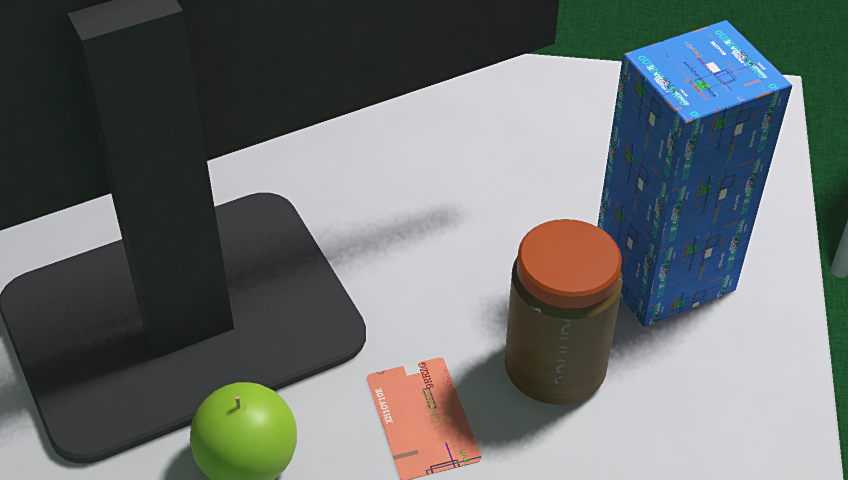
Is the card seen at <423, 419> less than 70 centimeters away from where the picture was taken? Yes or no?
No

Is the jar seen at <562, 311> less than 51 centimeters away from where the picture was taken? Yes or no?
No

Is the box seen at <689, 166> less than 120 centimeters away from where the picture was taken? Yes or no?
Yes

